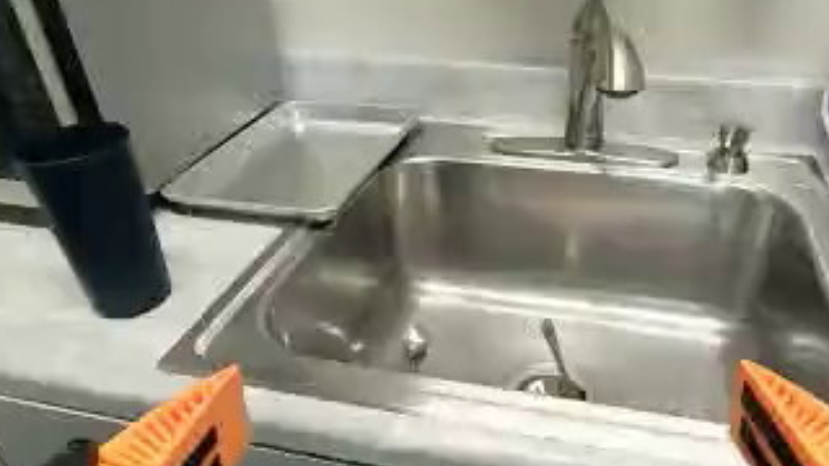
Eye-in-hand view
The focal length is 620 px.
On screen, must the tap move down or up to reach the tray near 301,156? down
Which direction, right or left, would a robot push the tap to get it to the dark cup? left
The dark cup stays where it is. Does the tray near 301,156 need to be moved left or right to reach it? left
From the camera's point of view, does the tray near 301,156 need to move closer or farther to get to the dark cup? closer
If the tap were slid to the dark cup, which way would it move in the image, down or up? down
